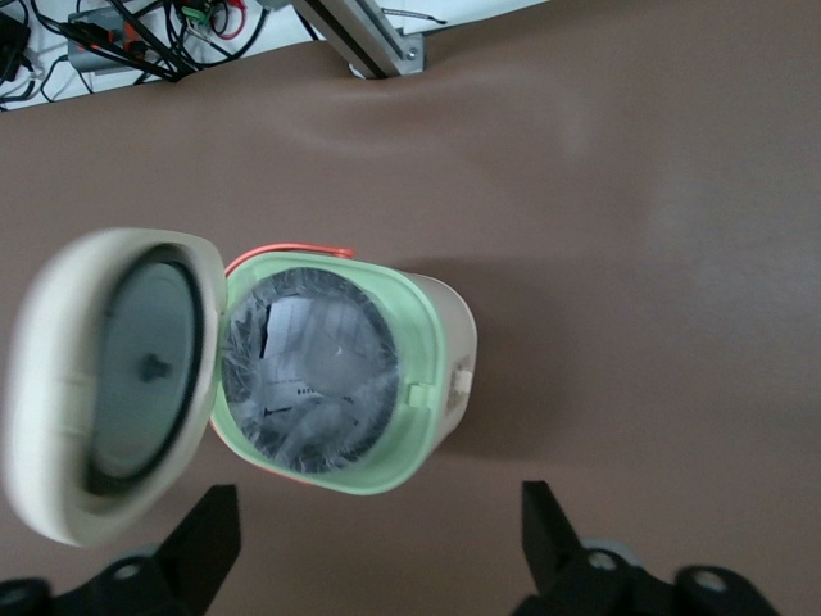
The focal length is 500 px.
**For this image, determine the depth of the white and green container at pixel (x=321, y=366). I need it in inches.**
13.1 inches

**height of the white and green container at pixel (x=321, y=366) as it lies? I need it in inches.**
13.3 inches

